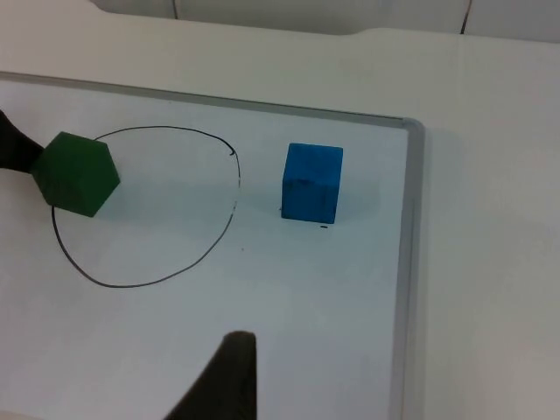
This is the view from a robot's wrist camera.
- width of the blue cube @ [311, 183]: 4.8 cm.
